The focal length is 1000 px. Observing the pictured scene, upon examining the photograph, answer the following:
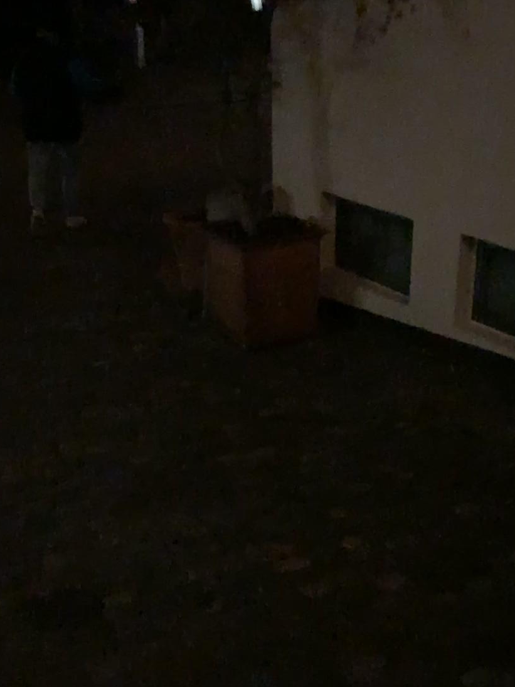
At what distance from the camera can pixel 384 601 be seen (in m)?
2.59

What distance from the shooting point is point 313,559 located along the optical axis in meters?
2.83

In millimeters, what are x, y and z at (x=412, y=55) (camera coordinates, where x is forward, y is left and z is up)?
(4473, -694, 1283)

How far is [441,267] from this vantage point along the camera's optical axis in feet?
15.2

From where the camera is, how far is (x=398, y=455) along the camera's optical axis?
356 centimetres

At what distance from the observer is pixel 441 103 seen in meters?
4.36

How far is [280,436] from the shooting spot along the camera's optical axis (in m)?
3.77

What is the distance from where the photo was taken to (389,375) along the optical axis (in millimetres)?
4449

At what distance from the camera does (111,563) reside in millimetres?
2832

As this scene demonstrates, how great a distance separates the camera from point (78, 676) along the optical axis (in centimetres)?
230
